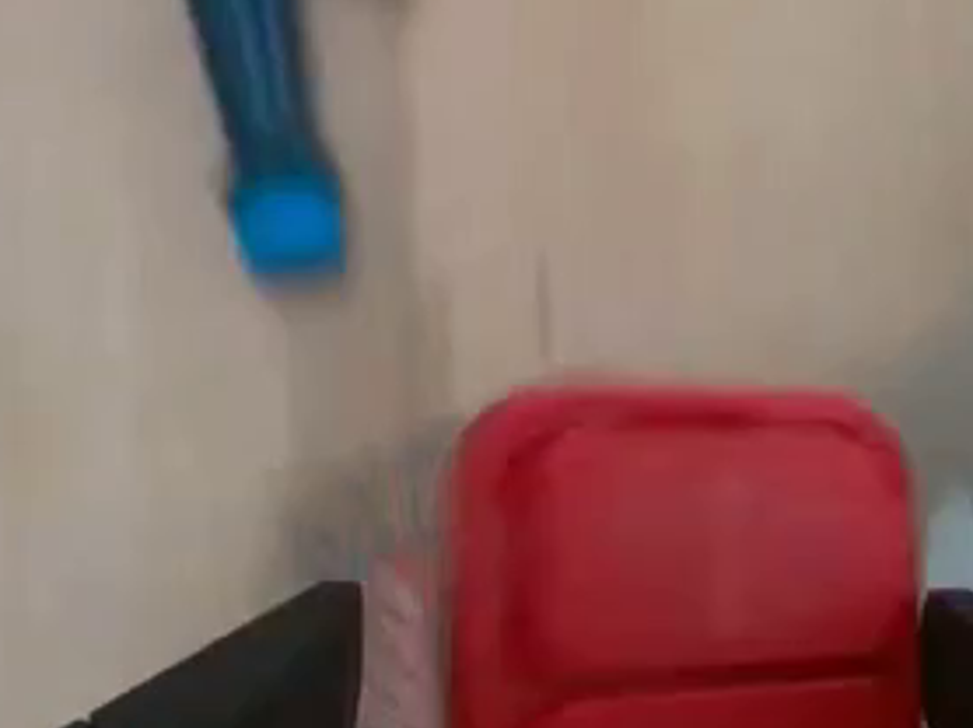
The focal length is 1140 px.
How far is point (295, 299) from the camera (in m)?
0.18
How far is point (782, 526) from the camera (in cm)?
9.9
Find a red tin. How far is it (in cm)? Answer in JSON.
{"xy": [677, 715], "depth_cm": 9.3}
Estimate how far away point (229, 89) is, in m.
0.17
